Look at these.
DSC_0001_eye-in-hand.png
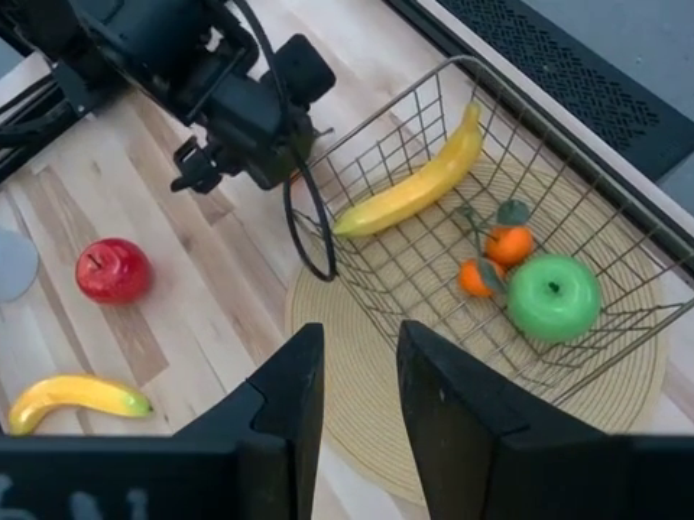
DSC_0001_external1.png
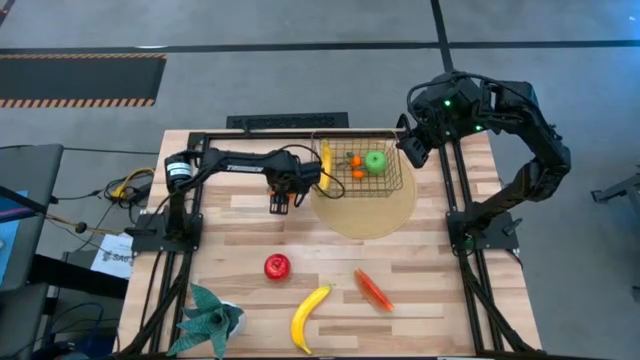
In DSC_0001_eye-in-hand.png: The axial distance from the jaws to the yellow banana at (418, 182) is 0.397 m.
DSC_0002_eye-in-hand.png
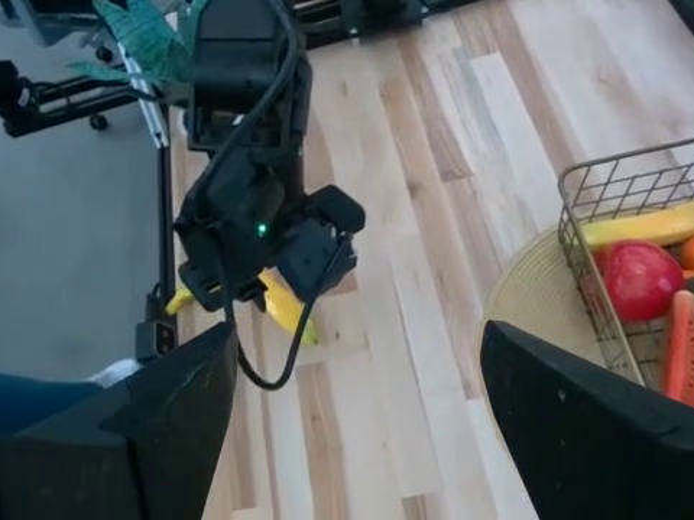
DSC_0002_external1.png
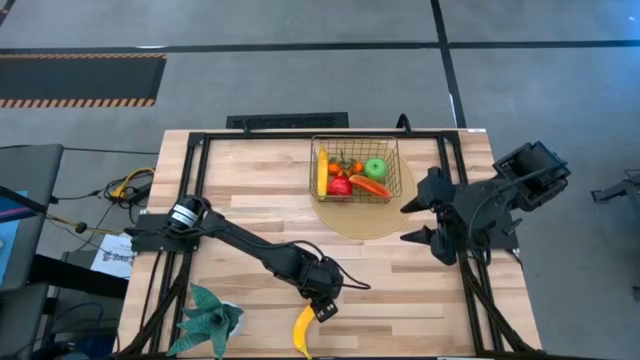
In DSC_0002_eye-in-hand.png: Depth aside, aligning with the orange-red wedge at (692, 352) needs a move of 0.316 m to the right and 0.155 m down.
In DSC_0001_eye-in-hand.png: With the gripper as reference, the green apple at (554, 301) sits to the right.
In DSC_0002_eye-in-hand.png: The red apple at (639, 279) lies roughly 0.440 m from the fingertips.
